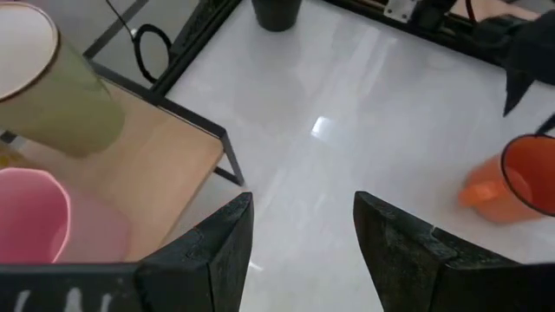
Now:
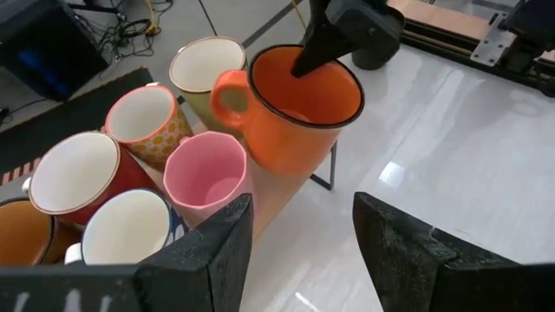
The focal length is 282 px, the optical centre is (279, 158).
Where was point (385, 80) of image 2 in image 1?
[296, 40]
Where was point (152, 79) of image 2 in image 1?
hidden
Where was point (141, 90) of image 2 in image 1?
out of view
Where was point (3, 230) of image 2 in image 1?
out of view
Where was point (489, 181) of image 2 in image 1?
[407, 153]
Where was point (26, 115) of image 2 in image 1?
out of view
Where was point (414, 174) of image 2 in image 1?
[333, 155]
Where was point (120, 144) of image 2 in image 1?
out of view
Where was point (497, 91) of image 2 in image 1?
[411, 50]
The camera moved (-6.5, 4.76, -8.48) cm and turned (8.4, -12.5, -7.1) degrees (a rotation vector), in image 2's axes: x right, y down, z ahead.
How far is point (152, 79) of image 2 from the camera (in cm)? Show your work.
In image 1: hidden, so can't triangulate
Estimated depth ≈ 208.3 cm
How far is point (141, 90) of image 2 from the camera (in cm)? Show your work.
In image 1: out of view, so can't triangulate
Estimated depth ≈ 33.6 cm
